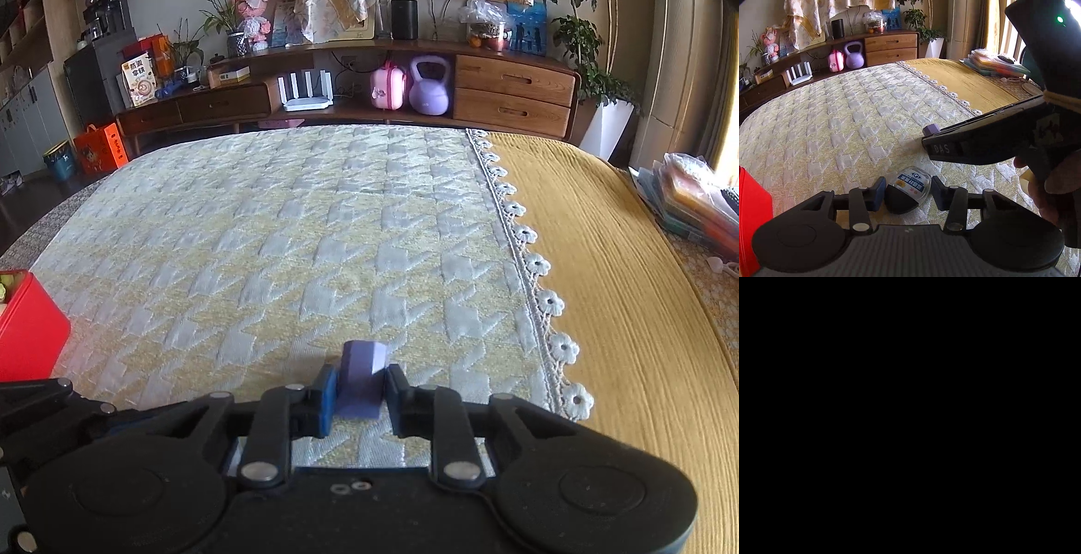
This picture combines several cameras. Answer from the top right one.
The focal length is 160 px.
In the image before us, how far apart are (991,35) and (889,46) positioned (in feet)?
3.314

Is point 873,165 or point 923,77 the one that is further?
point 923,77

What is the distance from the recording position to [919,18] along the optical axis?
1.274 m

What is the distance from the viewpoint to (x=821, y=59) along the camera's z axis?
4.547 ft

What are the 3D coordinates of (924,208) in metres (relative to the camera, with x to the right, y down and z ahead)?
(0.016, 0.065, 0.149)

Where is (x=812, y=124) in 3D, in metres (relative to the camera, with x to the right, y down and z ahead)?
(-0.169, -0.032, 0.248)

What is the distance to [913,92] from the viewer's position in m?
0.317

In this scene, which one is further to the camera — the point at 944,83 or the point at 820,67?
the point at 820,67

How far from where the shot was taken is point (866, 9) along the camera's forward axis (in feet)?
3.884

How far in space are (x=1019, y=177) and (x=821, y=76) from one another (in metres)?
1.643

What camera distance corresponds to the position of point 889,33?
1.243m

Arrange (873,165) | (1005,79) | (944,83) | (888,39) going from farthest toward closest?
(888,39) > (1005,79) > (944,83) > (873,165)

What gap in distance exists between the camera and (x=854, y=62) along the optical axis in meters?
1.287

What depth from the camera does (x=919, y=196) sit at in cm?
14.0

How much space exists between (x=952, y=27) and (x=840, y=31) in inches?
45.57

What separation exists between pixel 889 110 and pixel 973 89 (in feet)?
0.682

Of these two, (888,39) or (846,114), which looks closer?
(846,114)

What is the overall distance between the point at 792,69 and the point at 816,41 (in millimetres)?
373

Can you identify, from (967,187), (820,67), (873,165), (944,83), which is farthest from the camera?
(820,67)

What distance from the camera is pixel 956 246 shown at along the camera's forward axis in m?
0.048

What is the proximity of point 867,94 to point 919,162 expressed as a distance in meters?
0.201

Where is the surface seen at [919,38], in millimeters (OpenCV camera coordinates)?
(110, -1006, 1311)

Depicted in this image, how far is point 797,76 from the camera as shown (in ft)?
4.150
